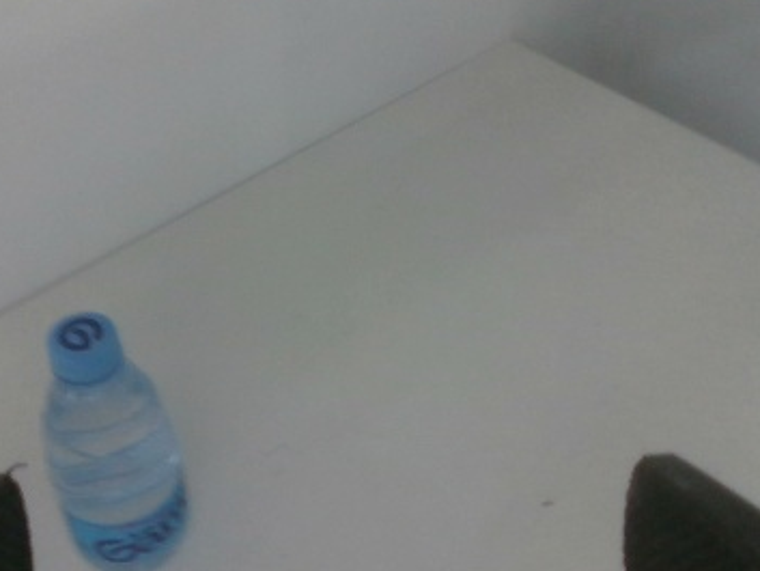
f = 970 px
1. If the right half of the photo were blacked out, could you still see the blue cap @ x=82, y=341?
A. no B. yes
B. yes
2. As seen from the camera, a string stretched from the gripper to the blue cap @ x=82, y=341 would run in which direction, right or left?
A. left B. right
A. left
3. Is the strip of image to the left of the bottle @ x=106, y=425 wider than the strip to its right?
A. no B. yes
A. no
